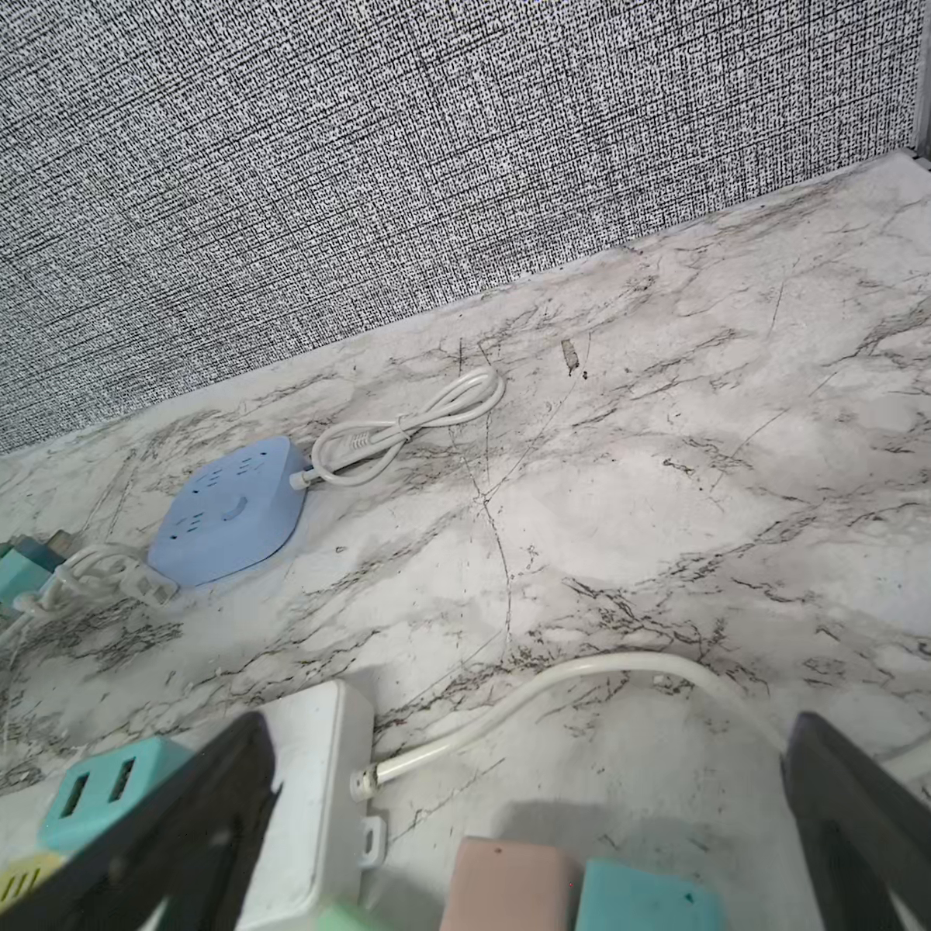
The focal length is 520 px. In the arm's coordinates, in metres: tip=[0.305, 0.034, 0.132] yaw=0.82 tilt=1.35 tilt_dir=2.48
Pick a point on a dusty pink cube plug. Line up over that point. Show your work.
Dusty pink cube plug: pixel (512, 884)
Going straight down, the gripper lands at: (650, 890)
Error right in the image ≈ -0.044 m
Error up in the image ≈ 0.004 m
Image right, in the arm's axes = (cos(yaw), sin(yaw)) = (cos(0.82), sin(0.82)) = (0.682, 0.731)
Image up, in the arm's axes = (-sin(yaw), cos(yaw)) = (-0.731, 0.682)
Move = error right × image right + error up × image up = -0.044 × (0.682, 0.731) + 0.004 × (-0.731, 0.682) = (-0.033, -0.029) m
Target = tip + move = (0.305, 0.034) + (-0.033, -0.029) = (0.272, 0.005) m
Length of the move = √((-0.033)² + (-0.029)²) = 0.044 m
Lined up before the move (within 0.02 m)? 0.044 ≥ 0.02, so no
